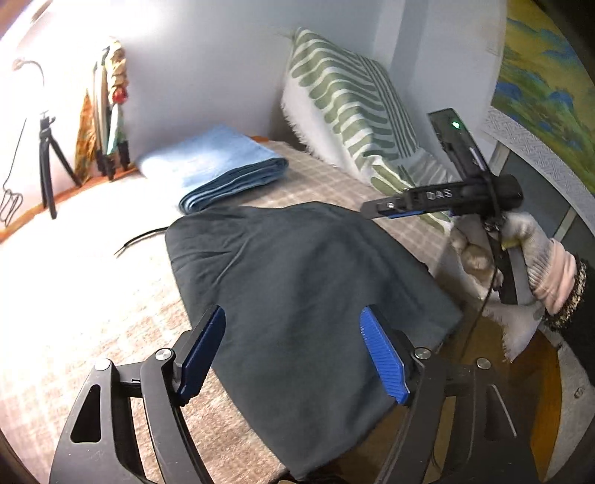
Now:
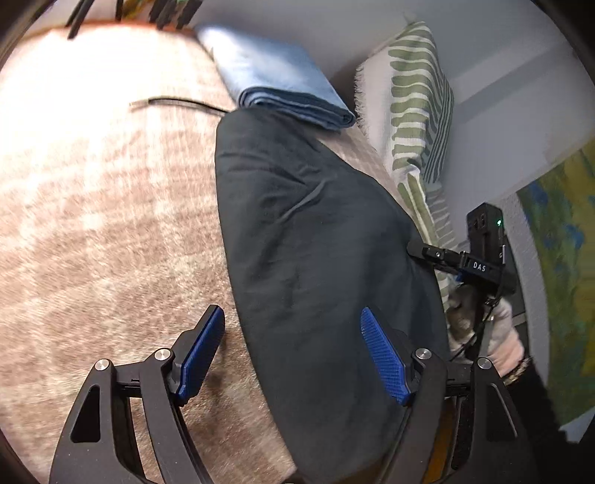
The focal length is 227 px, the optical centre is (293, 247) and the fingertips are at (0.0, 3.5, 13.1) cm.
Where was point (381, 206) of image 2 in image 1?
[316, 224]
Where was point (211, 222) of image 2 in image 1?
[182, 305]
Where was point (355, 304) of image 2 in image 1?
[285, 323]
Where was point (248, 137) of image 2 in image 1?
[179, 244]
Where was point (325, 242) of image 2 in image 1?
[253, 286]
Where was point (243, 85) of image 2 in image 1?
[178, 199]
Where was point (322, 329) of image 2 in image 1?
[256, 349]
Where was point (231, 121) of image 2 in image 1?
[168, 238]
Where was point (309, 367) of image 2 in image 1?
[257, 380]
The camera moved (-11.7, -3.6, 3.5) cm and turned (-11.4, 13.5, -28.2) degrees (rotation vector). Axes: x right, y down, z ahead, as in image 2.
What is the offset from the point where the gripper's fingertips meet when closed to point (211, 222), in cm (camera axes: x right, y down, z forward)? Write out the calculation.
Match in image 1: (182, 305)
Lens distortion: too large to triangulate
Depth by eye ≈ 15.6 cm
Right of the camera ≈ -5.9 cm
Down from the camera ≈ -1.9 cm
Offset = (right, down, depth) − fingertips = (-5.9, -1.9, 15.6) − (0.0, 3.5, 13.1) = (-5.9, -5.4, 2.5) cm
Between the fingers? no
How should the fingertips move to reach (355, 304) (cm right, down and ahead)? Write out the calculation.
Match in image 1: (285, 323)
Lens distortion: small
Corrected for the turn = (285, 323) rotated by (11.4, -13.5, 28.2) degrees = (208, 254)
Parallax in x = 208 − 355 = -147 px
Pixels from centre = 208 − 293 = -85 px
Depth = (focal length × move right − pixels from centre × move ahead) / parallax = (227 × (-11.7) − (-85) × 3.5) / (-147) = (-2655.9 − (-297.5)) / (-147) = -2358.4 / (-147) = 16.0 cm
Right of the camera ≈ 4.6 cm
Down from the camera ≈ 4.2 cm
Offset = (right, down, depth) − fingertips = (4.6, 4.2, 16.0) − (0.0, 3.5, 13.1) = (4.6, 0.7, 2.9) cm
Between the fingers? no
